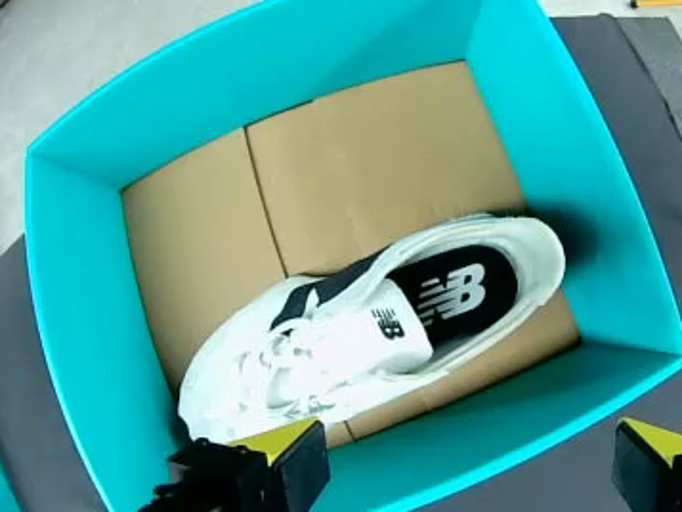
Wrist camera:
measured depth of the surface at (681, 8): 106.4 centimetres
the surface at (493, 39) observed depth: 26.2 centimetres
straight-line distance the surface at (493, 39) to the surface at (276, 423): 30.9 centimetres
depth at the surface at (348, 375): 22.4 centimetres
